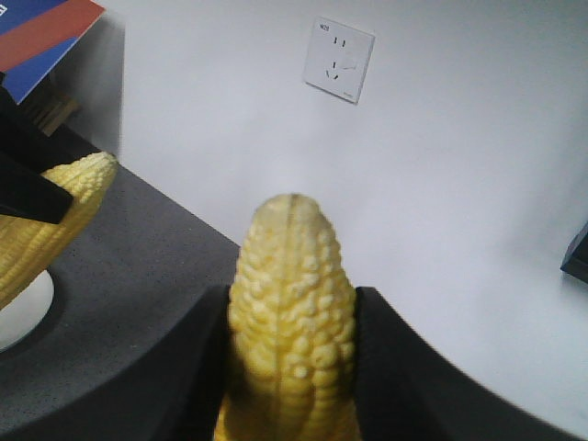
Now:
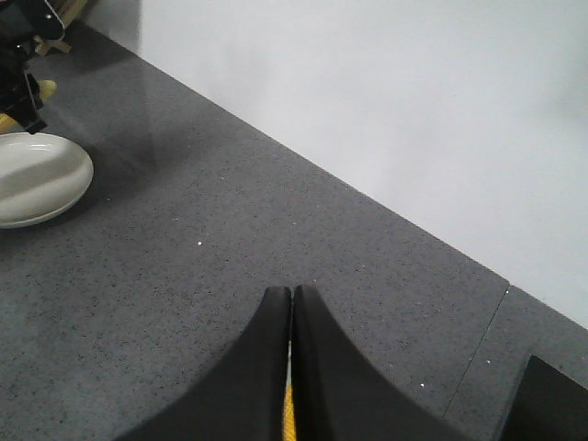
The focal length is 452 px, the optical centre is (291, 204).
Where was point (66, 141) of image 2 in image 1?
hidden
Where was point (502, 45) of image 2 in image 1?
[450, 189]
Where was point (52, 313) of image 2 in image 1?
out of view
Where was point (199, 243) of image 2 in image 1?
hidden
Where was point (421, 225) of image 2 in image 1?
hidden
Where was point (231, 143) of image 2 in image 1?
[201, 257]
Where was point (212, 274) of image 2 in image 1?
hidden
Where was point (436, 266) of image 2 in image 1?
hidden
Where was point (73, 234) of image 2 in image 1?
[28, 365]
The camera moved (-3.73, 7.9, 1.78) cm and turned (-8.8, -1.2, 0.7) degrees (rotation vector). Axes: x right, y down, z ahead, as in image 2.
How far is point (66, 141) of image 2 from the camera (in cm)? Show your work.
Same point in image 1: hidden, so can't triangulate
Estimated depth ~ 69.9 cm
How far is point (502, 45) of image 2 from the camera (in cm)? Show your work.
Same point in image 1: (450, 189)
Lens distortion: small
Without the rotation = (450, 189) rotated by (8.8, 1.2, -0.7) degrees = (463, 116)
Parallax in y = 116 - 45 = 71 px
Pixels from centre = 116 - 204 = -88 px
Depth = (focal length * move down - pixels from centre * move ahead) / parallax = (452 * 7.9 - (-88) * 1.78) / 71 = (3570.8 - (-156.64)) / 71 = 3727.44 / 71 = 52.5 cm
